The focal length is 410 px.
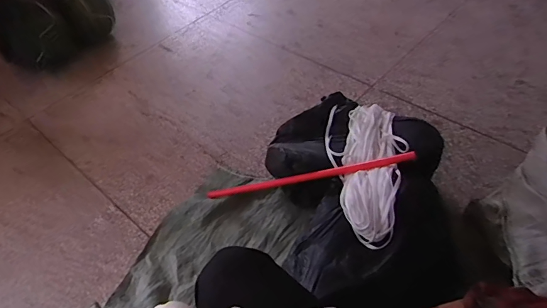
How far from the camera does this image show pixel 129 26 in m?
2.110

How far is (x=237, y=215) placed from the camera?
3.949 feet

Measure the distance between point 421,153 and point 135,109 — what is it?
1076 mm

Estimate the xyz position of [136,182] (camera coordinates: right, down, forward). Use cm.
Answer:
(-44.9, 9.4, 134.1)

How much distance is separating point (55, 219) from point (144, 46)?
3.193 feet

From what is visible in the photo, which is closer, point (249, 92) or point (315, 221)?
point (315, 221)

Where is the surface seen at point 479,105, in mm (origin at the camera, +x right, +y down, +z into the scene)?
(740, -175, 1473)

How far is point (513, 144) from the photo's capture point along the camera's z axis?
1325mm

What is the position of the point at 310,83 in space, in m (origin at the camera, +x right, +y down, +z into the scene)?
(0.150, -0.288, 1.668)

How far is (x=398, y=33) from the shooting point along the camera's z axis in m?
1.863

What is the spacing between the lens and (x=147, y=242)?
1182mm

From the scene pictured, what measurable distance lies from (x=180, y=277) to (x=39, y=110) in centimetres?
100.0

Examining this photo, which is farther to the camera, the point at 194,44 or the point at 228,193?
the point at 194,44

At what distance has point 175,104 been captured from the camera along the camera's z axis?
1591mm

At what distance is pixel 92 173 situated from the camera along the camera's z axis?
1.381 metres

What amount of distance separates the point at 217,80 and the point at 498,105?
42.29 inches

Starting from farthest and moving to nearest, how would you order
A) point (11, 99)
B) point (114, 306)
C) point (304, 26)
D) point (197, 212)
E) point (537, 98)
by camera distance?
point (304, 26) → point (11, 99) → point (537, 98) → point (197, 212) → point (114, 306)

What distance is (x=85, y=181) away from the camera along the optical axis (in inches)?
53.63

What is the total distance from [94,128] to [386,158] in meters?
1.090

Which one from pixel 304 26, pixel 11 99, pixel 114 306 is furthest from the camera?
pixel 304 26

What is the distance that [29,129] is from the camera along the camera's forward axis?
155.6 centimetres

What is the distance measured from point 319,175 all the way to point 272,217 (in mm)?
210
